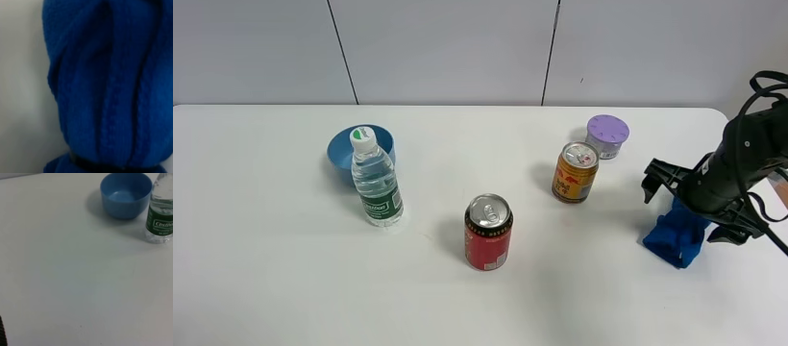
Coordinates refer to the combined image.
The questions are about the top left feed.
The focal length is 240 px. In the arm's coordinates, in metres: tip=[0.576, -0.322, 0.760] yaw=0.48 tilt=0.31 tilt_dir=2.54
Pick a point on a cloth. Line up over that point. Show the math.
Cloth: pixel (125, 89)
Spot straight below the gripper: (93, 158)
Error right in the image: about 0.015 m
Error up in the image: about 0.036 m
Image right, in the arm's axes = (cos(yaw), sin(yaw)) = (cos(0.48), sin(0.48)) = (0.887, 0.462)
Image up, in the arm's axes = (-sin(yaw), cos(yaw)) = (-0.462, 0.887)
Move = error right * image right + error up * image up = 0.015 * (0.887, 0.462) + 0.036 * (-0.462, 0.887) = (-0.003, 0.039) m
New position = tip + move = (0.576, -0.322) + (-0.003, 0.039) = (0.573, -0.283) m
Distance to move = sqrt((-0.003)^2 + 0.039^2) = 0.039 m
Lined up to begin with (within 0.02 m)? 0.039 >= 0.02, so no
